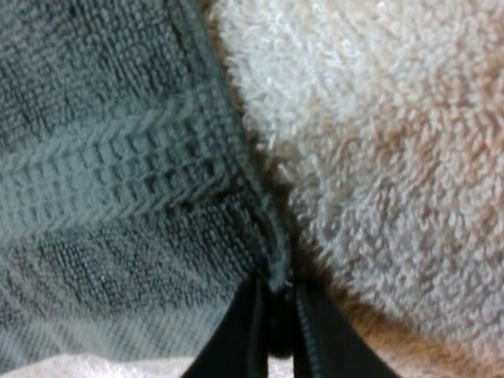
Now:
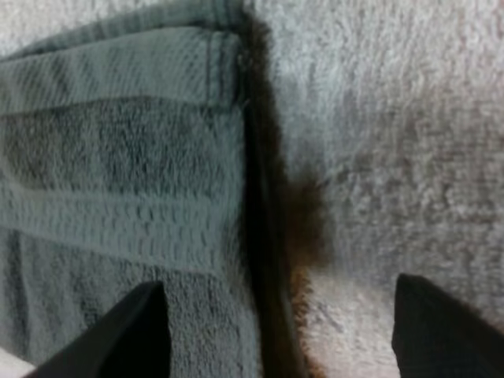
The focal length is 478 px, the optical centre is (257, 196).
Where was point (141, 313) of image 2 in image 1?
on the gripper
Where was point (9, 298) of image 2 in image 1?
out of view
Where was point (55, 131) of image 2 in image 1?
out of view
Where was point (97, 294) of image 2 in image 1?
out of view
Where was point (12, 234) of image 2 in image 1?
out of view
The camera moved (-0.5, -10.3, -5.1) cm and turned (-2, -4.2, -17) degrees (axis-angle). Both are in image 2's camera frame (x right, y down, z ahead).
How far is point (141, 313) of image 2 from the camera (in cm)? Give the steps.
In image 1: it moves with the camera, so can't triangulate
Estimated depth ≈ 8.7 cm
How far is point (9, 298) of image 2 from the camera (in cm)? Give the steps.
In image 1: out of view, so can't triangulate
Estimated depth ≈ 22.1 cm
